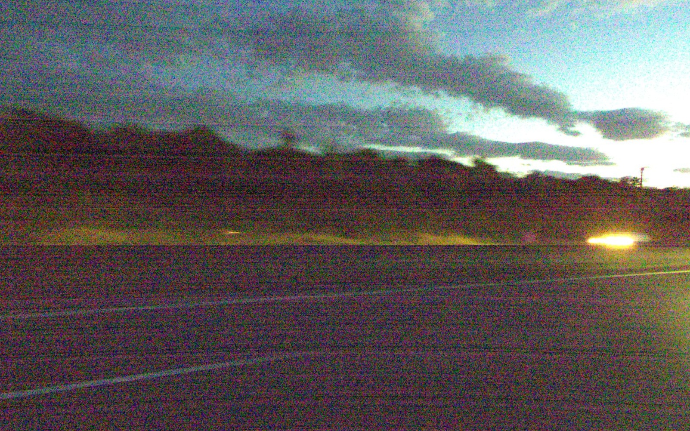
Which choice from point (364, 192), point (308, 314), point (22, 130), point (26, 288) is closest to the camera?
point (308, 314)

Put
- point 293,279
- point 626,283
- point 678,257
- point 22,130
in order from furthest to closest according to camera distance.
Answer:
point 22,130 → point 678,257 → point 626,283 → point 293,279

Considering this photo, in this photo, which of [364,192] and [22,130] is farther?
[364,192]

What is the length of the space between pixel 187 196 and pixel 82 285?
2581 cm

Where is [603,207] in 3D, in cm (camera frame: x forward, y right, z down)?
(5723, 3592, -101)

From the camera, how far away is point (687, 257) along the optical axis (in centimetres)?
2014

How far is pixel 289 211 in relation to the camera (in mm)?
35384

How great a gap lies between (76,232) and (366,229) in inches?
796

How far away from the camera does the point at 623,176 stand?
2613 inches

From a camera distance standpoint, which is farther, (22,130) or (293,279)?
(22,130)

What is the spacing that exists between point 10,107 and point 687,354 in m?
39.2

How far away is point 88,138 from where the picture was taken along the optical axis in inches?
1331

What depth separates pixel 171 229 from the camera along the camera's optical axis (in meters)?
28.4

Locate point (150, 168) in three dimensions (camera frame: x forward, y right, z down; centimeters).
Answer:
(3437, -1530, -354)

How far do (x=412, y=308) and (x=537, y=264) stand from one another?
8.98 metres

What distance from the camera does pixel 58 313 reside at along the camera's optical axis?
688cm

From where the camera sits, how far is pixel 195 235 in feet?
91.2

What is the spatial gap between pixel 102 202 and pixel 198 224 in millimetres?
6246

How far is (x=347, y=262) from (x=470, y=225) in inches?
1313

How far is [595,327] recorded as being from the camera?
6.48 metres

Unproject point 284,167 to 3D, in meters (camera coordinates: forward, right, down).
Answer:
(37.49, -5.24, -3.96)

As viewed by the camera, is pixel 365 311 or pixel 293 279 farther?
pixel 293 279

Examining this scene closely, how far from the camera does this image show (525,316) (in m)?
7.11
